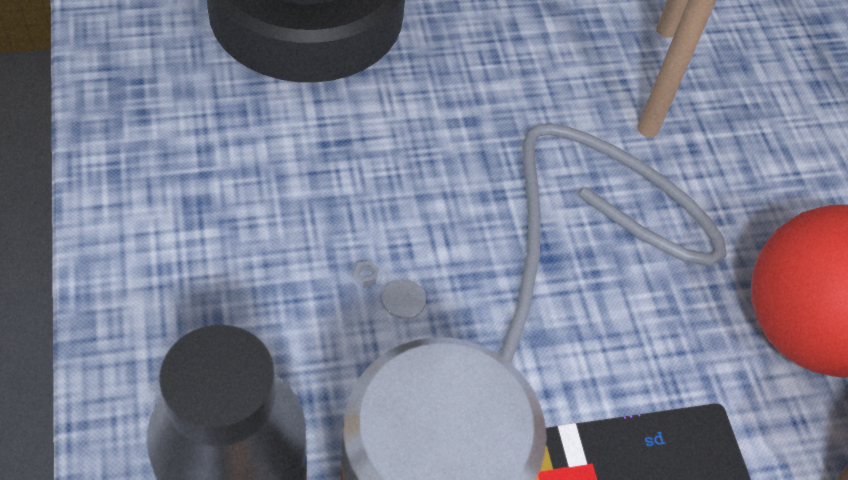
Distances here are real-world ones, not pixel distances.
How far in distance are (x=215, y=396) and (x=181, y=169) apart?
0.215 meters

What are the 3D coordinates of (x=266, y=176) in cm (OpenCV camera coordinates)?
(-7.1, -2.9, 47.0)

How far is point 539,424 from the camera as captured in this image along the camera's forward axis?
27.2cm

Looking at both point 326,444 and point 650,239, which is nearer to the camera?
point 326,444

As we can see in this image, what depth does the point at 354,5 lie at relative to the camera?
19.11 inches

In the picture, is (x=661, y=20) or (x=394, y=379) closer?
(x=394, y=379)

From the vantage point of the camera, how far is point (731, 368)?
43.8cm

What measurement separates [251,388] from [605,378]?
0.196 m

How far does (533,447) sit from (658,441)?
0.540 ft

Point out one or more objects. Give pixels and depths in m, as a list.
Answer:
- nut (366, 267): 0.446 m

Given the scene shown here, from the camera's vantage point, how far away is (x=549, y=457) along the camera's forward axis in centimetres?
40.7

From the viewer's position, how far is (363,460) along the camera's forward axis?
26.2cm

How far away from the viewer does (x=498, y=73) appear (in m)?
0.517

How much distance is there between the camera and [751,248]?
18.60 inches

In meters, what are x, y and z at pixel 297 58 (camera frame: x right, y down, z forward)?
(-0.059, -0.084, 0.484)

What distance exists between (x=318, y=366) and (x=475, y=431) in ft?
0.537

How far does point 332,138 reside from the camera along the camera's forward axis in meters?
0.486

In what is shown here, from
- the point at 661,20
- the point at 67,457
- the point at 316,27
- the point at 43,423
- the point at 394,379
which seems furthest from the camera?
the point at 43,423
